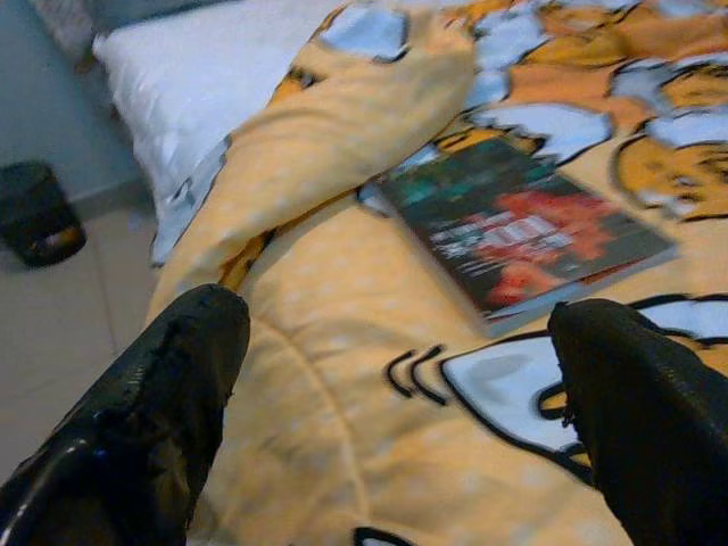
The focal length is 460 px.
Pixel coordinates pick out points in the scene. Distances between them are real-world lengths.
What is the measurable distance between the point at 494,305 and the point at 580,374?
0.632 feet

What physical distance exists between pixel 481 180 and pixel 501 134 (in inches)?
3.51

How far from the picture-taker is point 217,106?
0.688m

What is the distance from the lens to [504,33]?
683 millimetres

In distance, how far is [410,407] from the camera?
26.0 centimetres

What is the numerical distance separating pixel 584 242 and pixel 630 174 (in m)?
0.111

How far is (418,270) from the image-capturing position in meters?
0.330

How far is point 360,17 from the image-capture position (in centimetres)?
57.6

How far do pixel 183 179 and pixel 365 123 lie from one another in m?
0.288

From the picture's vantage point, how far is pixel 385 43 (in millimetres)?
568

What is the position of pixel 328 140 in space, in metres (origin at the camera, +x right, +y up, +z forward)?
(-0.033, 0.119, 0.416)

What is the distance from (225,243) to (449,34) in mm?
389

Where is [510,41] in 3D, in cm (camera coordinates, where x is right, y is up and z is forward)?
(20.3, 32.3, 64.2)

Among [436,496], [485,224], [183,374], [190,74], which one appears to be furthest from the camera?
[190,74]

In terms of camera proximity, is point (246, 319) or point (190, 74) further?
point (190, 74)

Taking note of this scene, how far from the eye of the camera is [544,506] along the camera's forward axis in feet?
0.682

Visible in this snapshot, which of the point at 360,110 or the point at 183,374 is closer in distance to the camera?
the point at 183,374

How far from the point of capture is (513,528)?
207 mm

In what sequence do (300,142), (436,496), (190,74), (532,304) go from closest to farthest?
1. (436,496)
2. (532,304)
3. (300,142)
4. (190,74)

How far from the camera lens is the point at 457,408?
250 mm

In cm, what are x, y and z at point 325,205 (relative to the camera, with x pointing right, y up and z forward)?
(-3.4, 6.0, 41.0)

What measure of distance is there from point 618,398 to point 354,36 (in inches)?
22.78

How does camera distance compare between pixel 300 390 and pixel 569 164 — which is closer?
pixel 300 390
